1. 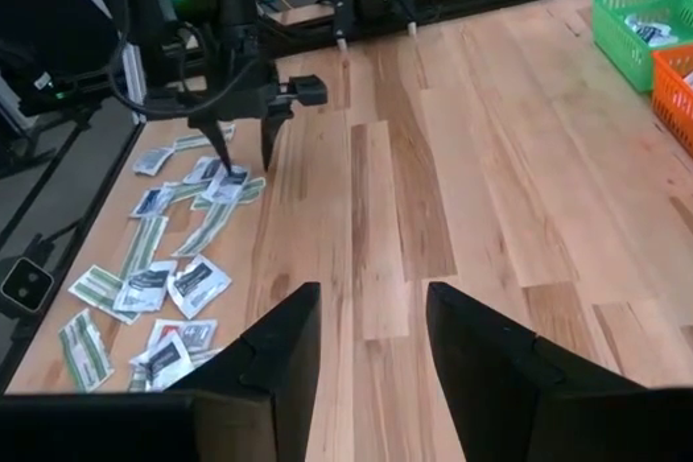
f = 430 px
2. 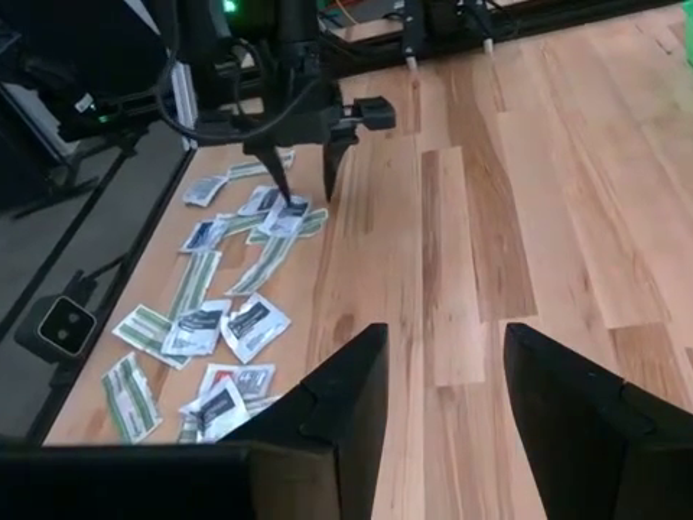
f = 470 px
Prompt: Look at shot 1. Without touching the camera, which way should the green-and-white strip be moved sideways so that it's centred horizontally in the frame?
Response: right

